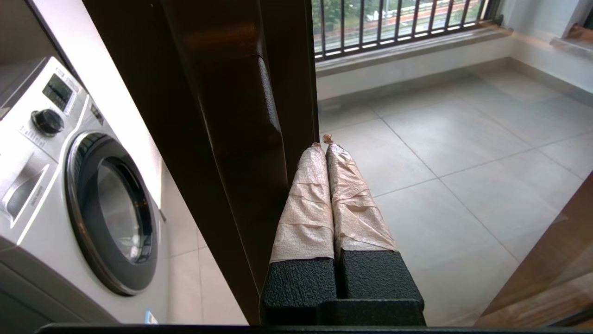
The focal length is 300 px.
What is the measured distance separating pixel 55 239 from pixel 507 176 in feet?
5.824

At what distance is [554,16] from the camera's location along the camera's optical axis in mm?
1942

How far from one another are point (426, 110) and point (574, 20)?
3.613 feet

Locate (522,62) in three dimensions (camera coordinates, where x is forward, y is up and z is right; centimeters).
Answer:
(216.6, 79.3, 163.8)

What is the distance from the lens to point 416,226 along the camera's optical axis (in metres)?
1.316

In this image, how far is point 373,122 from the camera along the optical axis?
1793mm

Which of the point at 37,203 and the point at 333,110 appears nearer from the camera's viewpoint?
the point at 37,203

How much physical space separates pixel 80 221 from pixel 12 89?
297 millimetres

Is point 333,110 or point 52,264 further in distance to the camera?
point 333,110

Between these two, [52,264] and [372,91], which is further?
[372,91]

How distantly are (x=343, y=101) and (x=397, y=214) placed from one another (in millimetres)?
859

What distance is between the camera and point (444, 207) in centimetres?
137.0

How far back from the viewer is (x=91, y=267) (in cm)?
62.5

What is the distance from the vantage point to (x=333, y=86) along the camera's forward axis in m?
1.806

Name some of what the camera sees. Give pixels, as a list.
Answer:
- dark bar handle (252, 139)

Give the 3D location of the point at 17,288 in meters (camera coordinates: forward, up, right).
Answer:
(0.534, -0.209, -0.503)

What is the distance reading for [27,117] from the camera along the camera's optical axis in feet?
1.769

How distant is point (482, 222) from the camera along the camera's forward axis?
4.304ft
